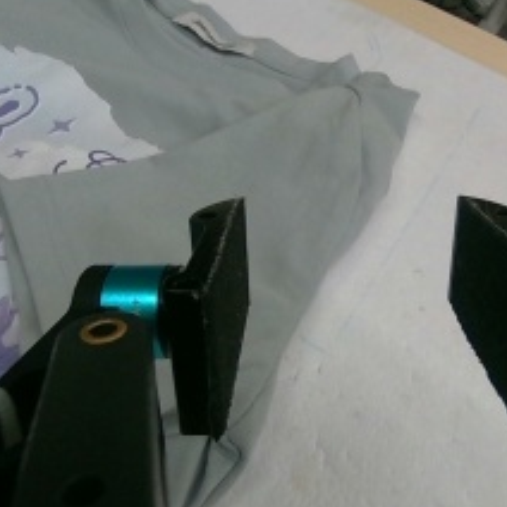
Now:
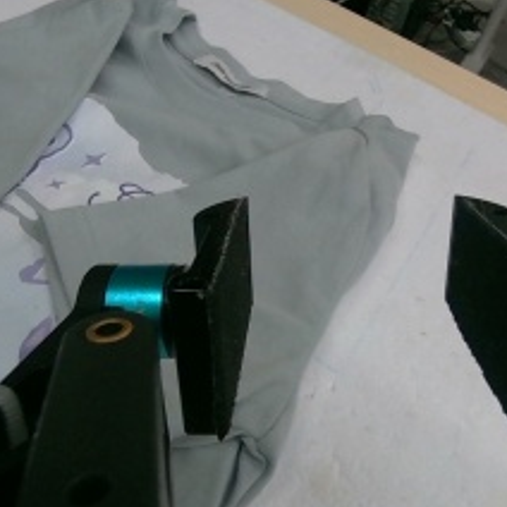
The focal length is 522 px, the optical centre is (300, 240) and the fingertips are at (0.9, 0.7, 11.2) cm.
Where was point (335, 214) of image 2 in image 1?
[323, 179]
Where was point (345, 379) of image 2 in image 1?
[333, 359]
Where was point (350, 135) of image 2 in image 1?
[341, 93]
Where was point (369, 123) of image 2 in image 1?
[364, 80]
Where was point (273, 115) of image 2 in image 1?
[259, 75]
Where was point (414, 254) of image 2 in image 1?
[413, 222]
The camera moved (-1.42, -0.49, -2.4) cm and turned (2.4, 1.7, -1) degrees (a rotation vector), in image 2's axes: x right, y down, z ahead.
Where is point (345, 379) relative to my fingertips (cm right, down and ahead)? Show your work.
Same point in image 1: (333, 359)
Lens distortion: small
Corrected for the turn = (333, 359) rotated by (-2.4, -1.7, 1) degrees = (315, 382)
Disparity in x = 315 - 345 = -30 px
Pixels from centre = 315 - 300 = 15 px
Depth = (focal length * move right - pixels from centre * move ahead) / disparity = (522 * (-1.42) - 15 * (-2.4)) / (-30) = (-741.24 - (-36)) / (-30) = -705.24 / (-30) = 23.5 cm
Right of the camera = (x - centre x) * depth / focal length = (345 - 300) * 23.5 / 522 = 2.0 cm
Down from the camera = (y - centre y) * depth / focal length = (379 - 240) * 23.5 / 522 = 6.3 cm
Offset = (right, down, depth) - fingertips = (2.0, 6.3, 23.5) - (0.9, 0.7, 11.2) = (1.1, 5.6, 12.3) cm
Would the fingertips close on that exact spot? no
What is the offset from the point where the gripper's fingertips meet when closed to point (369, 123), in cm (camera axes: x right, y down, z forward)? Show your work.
Same point in image 1: (364, 80)
Lens distortion: small
Corrected for the turn = (364, 80) rotated by (-2.4, -1.7, 1) degrees = (350, 105)
Disparity in x = 350 - 369 = -19 px
Pixels from centre = 350 - 300 = 50 px
Depth = (focal length * move right - pixels from centre * move ahead) / disparity = (522 * (-1.42) - 50 * (-2.4)) / (-19) = (-741.24 - (-120)) / (-19) = -621.24 / (-19) = 32.7 cm
Right of the camera = (x - centre x) * depth / focal length = (369 - 300) * 32.7 / 522 = 4.3 cm
Down from the camera = (y - centre y) * depth / focal length = (123 - 240) * 32.7 / 522 = -7.3 cm
Offset = (right, down, depth) - fingertips = (4.3, -7.3, 32.7) - (0.9, 0.7, 11.2) = (3.4, -8.0, 21.5) cm
Would the fingertips close on that exact spot? no
